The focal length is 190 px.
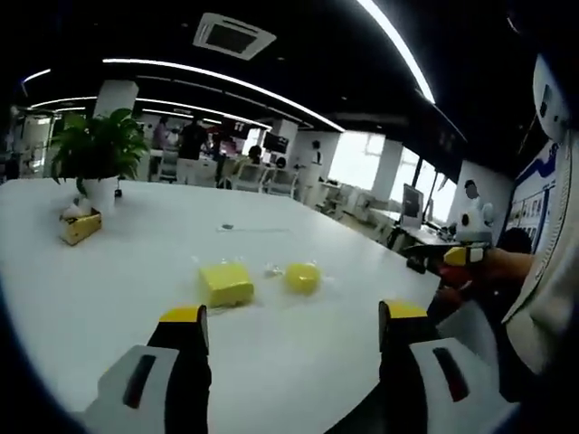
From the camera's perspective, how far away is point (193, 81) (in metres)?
3.689

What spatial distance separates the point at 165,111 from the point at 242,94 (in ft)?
8.261

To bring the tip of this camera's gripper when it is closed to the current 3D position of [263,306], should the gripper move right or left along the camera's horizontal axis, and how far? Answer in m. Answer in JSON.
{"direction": "left", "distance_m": 0.052}

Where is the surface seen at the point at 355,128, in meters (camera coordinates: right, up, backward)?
(1.918, 2.726, -5.263)

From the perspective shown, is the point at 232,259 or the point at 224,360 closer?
the point at 224,360

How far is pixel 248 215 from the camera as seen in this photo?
0.796 m

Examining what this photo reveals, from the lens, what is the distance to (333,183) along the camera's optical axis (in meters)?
5.371

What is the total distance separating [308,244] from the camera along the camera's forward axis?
2.203 ft

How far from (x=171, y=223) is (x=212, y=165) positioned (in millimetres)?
2831

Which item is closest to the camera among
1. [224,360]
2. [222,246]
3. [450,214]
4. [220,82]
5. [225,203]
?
[224,360]

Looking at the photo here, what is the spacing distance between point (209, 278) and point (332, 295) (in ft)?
0.897

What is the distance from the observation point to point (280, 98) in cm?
399.5

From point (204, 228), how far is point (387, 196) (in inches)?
195.22

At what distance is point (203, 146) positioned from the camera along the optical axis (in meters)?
2.690

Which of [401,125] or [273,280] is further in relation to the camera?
[401,125]

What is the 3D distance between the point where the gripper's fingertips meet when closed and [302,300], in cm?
27.6

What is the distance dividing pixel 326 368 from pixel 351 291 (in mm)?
250

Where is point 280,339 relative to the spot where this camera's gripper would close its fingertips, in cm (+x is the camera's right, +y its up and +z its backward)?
(-1.8, -14.3, -13.3)

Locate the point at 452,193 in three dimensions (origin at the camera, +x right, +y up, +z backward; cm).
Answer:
(369.6, 55.4, -326.0)

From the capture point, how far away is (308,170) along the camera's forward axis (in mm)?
3765

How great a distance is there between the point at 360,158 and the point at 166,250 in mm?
5634

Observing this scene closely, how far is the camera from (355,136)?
209.98 inches

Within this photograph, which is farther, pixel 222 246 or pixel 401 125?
pixel 401 125

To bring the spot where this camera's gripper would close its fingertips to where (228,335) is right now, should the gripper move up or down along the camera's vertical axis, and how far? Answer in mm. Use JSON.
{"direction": "down", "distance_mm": 127}

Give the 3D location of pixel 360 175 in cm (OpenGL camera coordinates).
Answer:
(193.8, 118.2, -518.5)

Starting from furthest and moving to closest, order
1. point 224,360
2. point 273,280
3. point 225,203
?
point 225,203 → point 273,280 → point 224,360

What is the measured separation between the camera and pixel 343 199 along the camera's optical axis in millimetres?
5016
